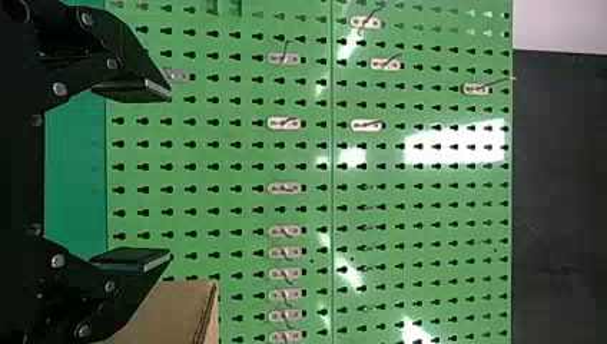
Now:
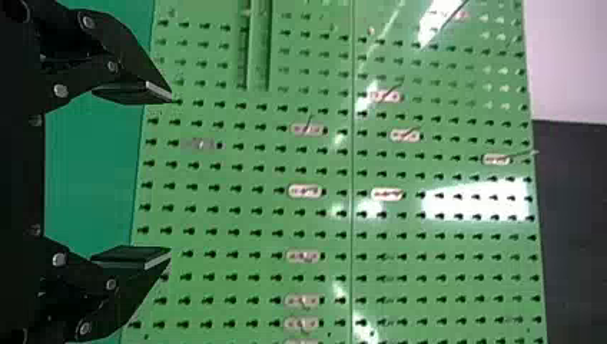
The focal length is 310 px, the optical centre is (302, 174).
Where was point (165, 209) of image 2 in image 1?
[139, 145]
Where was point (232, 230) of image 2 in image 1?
[211, 164]
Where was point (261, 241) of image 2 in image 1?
[241, 174]
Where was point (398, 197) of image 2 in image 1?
[378, 127]
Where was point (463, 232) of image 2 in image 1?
[440, 162]
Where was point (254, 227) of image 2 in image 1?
[233, 160]
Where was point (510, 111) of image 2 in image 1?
[492, 38]
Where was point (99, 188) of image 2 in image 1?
[66, 125]
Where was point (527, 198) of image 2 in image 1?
[503, 128]
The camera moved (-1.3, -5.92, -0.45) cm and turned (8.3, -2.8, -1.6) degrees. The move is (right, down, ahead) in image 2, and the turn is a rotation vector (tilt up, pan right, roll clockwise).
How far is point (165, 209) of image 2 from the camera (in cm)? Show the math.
Same point in image 1: (139, 145)
Lens distortion: small
With the camera's turn undone = (139, 145) rotated by (-8.3, 2.8, 1.6) degrees = (159, 186)
Disparity in y = 186 − 209 = -23 px
Pixels from centre = 186 − 174 = 12 px
Depth = (focal length × move down − pixels from centre × move ahead) / disparity = (310 × (-5.92) − 12 × (-0.45)) / (-23) = (-1835.2 − (-5.4)) / (-23) = -1829.8 / (-23) = 79.6 cm
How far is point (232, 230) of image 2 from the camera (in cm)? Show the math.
Same point in image 1: (211, 164)
Lens distortion: small
With the camera's turn undone = (211, 164) rotated by (-8.3, 2.8, 1.6) degrees = (227, 207)
Disparity in y = 207 − 230 = -23 px
Pixels from centre = 207 − 174 = 33 px
Depth = (focal length × move down − pixels from centre × move ahead) / disparity = (310 × (-5.92) − 33 × (-0.45)) / (-23) = (-1835.2 − (-14.85)) / (-23) = -1820.35 / (-23) = 79.1 cm
